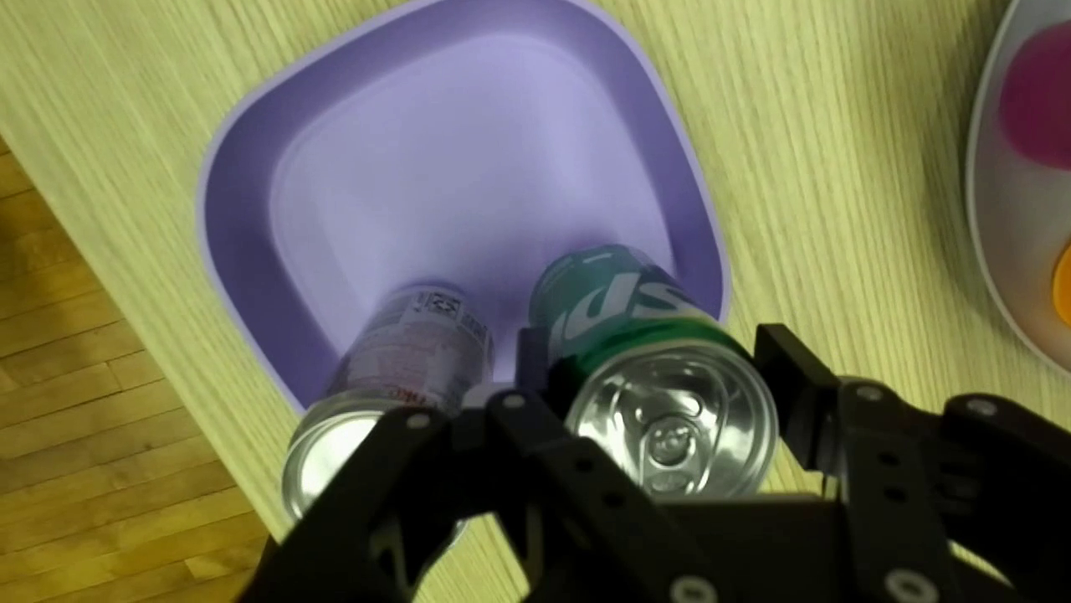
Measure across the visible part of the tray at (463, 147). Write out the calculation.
Actual size ≈ 18.5 cm
Edge pixels: (205, 265), (681, 126)
Apparent size = √((681 - 205)² + (265 - 126)²) = 496 px
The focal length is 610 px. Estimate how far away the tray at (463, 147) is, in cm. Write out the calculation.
Distance = focal length · actual size / apparent size = 610 · 18.5 / 496 = 22.8 cm
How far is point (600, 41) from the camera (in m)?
0.229
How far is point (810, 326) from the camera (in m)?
0.279
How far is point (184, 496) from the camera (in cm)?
117.5
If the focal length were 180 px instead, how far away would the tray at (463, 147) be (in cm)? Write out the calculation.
Distance = focal length · actual size / apparent size = 180 · 18.5 / 496 = 6.7 cm
